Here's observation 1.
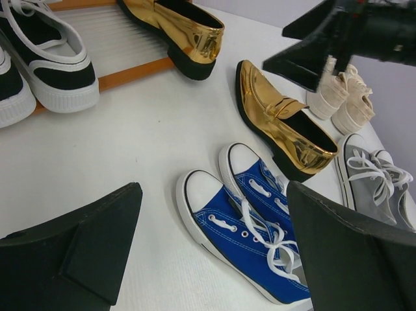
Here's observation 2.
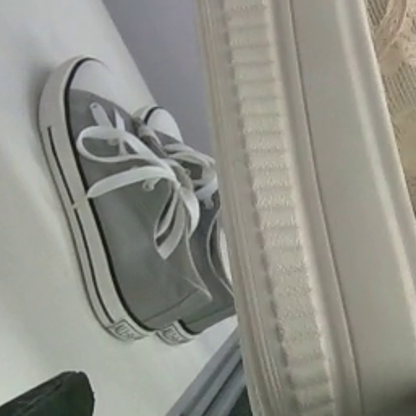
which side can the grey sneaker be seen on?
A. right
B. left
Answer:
B.
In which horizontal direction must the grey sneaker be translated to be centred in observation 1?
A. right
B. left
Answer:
B.
